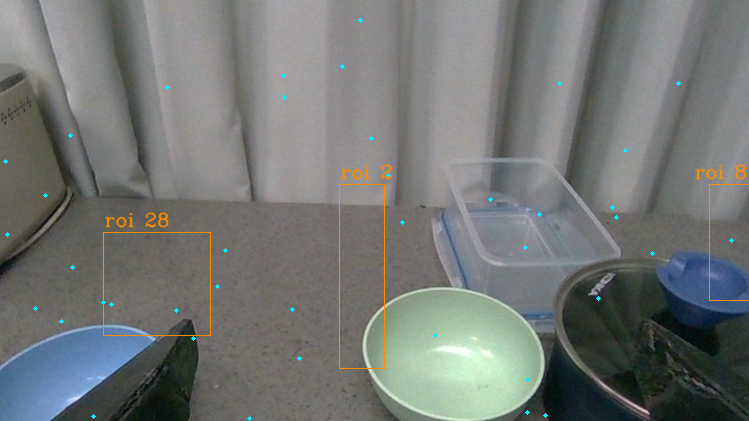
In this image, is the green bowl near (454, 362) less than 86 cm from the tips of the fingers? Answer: yes
